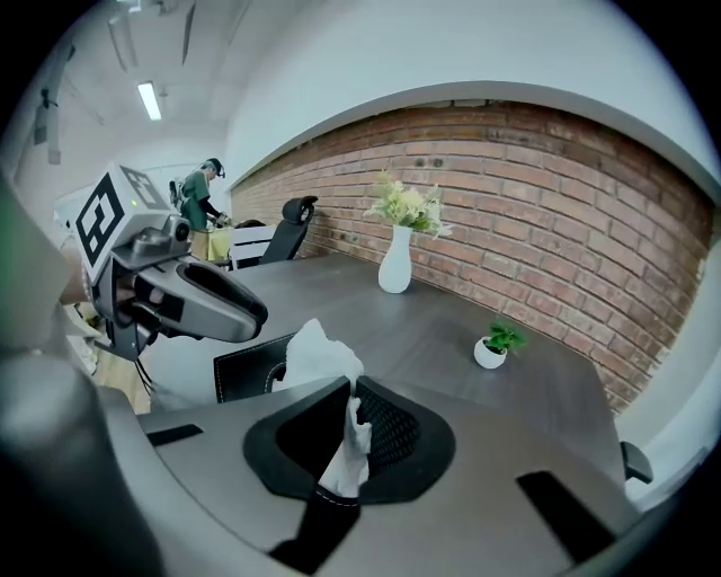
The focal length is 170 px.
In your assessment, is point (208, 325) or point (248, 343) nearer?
point (208, 325)

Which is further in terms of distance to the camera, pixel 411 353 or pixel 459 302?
pixel 459 302

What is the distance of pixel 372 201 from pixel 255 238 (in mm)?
912

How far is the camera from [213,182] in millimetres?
2442

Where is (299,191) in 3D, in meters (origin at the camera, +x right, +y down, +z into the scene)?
(-0.420, -0.744, 1.095)

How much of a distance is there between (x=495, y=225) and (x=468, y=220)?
0.292 feet

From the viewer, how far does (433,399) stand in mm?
74

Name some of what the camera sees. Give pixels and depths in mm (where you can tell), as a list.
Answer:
- red brick wall (542, 203)
- black office chair (292, 231): 826 mm

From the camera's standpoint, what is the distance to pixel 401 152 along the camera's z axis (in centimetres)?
55.1

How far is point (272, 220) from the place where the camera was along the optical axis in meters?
1.550

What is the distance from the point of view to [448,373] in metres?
0.272

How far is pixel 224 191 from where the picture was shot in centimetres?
263.1

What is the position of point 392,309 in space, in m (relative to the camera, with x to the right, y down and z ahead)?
(0.096, 0.042, 0.454)

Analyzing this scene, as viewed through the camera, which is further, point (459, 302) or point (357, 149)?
point (357, 149)

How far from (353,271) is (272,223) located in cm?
136.8

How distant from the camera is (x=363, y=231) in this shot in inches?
31.68

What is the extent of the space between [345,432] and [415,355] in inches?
9.70

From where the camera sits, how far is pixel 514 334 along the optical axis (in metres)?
0.255
